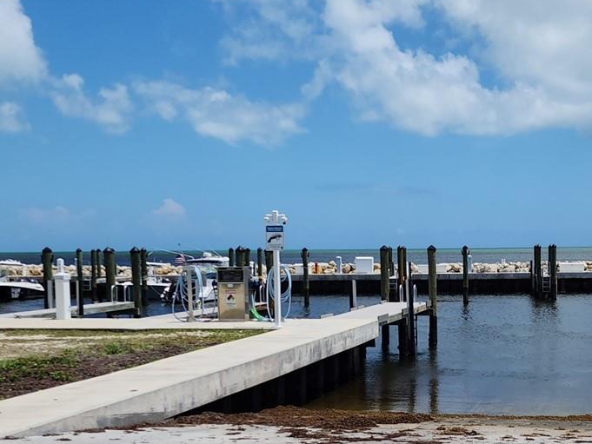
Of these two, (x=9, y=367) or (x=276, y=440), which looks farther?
(x=9, y=367)

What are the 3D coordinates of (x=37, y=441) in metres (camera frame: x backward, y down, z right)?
(-7.77, 1.89, -2.17)

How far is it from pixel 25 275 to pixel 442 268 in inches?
1074

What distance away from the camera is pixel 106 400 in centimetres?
948

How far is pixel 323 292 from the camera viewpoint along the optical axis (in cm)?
4803

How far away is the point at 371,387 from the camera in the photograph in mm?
18671

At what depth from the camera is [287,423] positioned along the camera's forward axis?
983 centimetres

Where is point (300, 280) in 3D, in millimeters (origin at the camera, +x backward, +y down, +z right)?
(-48484, 3240, 310)

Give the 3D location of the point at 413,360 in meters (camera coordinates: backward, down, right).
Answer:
(-23.22, 3.70, 3.13)

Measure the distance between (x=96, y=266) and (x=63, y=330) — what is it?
2836 cm

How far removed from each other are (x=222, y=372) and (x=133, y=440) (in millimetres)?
3903

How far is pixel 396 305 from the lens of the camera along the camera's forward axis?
25.5m

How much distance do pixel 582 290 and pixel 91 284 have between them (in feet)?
87.3

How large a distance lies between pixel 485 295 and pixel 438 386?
27744 millimetres

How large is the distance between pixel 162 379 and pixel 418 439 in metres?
4.11

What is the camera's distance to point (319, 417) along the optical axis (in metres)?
10.8

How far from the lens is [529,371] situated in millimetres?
19232

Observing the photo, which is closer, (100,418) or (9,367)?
(100,418)

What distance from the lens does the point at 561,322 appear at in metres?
30.9

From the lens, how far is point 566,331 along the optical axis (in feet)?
91.7
